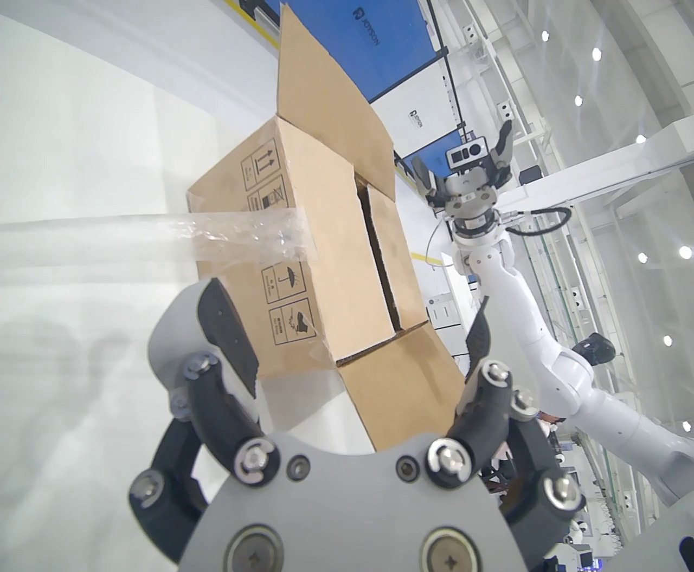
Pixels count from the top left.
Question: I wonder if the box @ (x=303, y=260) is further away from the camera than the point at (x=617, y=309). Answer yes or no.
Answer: No.

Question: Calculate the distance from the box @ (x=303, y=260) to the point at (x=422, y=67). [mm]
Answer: 3168 millimetres.

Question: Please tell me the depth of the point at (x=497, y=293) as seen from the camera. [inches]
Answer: 16.6 inches.

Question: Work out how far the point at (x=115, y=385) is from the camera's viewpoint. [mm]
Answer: 207 millimetres.

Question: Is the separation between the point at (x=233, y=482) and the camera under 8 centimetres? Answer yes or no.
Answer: Yes.

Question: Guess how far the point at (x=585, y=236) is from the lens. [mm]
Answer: 5093 millimetres.

